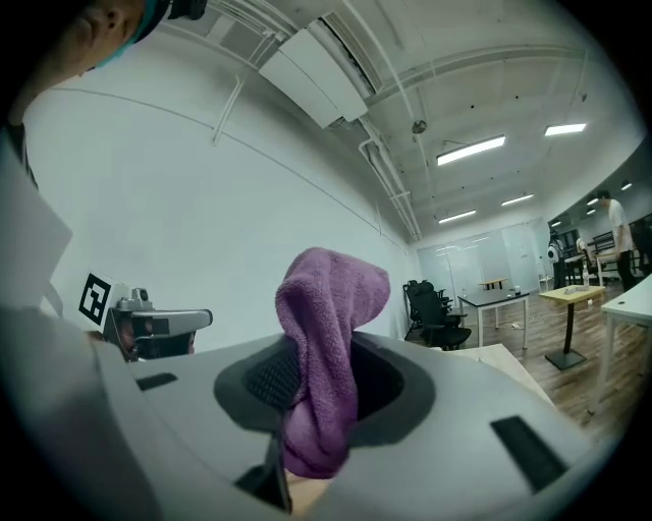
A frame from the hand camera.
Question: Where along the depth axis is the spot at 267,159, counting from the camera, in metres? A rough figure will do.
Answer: 0.92 m

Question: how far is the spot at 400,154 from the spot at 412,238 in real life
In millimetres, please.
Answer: 3591 mm

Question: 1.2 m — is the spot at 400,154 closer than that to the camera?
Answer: No

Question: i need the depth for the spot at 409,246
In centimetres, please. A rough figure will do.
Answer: 535 cm

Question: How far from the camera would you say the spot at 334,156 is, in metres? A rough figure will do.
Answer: 1.92 m

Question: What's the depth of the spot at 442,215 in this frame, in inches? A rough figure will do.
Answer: 168 in

